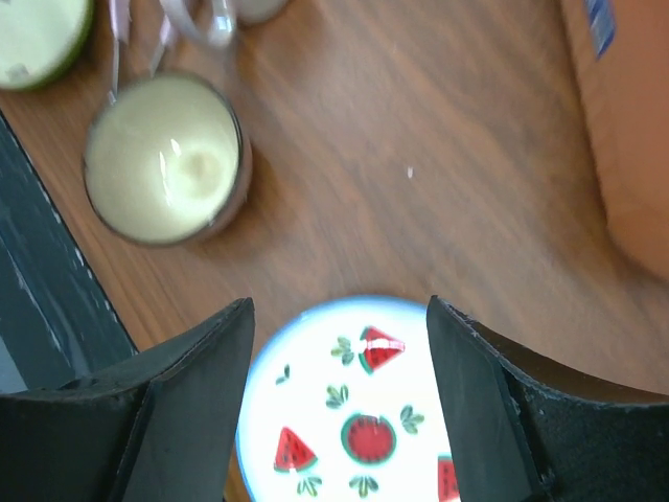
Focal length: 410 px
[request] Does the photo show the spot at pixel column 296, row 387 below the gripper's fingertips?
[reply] yes
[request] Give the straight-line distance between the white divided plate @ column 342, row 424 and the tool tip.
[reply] 19.1 centimetres
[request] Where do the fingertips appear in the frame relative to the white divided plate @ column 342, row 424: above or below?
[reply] above
